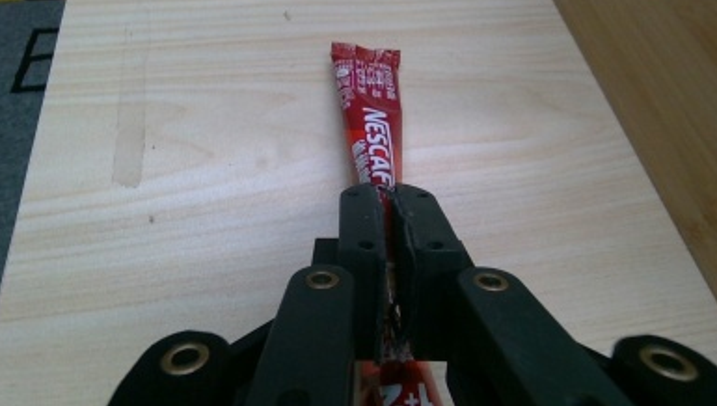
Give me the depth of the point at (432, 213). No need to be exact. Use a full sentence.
From the lens, the point at (432, 213) is about 4 inches away.
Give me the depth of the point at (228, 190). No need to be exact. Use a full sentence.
From the lens, the point at (228, 190) is about 5 inches away.
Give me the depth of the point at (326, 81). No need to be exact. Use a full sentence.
From the lens, the point at (326, 81) is about 6 inches away.
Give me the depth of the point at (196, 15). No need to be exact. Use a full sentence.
From the lens, the point at (196, 15) is about 6 inches away.
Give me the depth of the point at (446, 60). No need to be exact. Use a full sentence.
From the lens, the point at (446, 60) is about 6 inches away.
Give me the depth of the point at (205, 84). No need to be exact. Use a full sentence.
From the lens, the point at (205, 84) is about 6 inches away.
